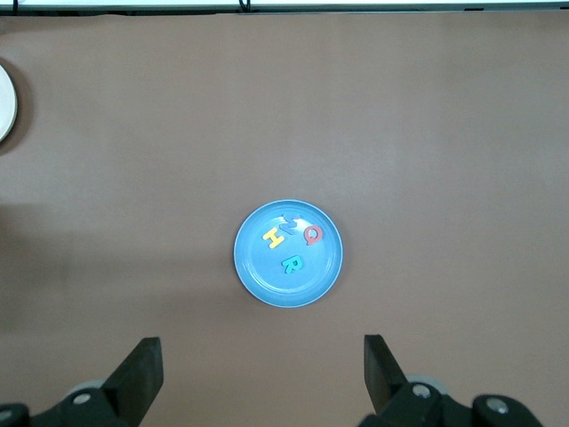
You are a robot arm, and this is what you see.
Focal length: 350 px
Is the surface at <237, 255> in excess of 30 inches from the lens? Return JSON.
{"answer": false}
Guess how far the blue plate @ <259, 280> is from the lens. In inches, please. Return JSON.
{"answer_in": 25.3}
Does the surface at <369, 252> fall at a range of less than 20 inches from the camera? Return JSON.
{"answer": false}
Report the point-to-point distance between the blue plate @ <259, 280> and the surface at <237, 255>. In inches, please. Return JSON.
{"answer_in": 2.5}
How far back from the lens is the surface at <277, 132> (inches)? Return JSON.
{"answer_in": 25.5}
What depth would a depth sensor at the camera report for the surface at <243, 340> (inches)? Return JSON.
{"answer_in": 25.7}
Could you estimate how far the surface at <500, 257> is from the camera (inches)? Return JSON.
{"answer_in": 25.6}
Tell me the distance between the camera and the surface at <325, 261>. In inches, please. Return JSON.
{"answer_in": 25.3}
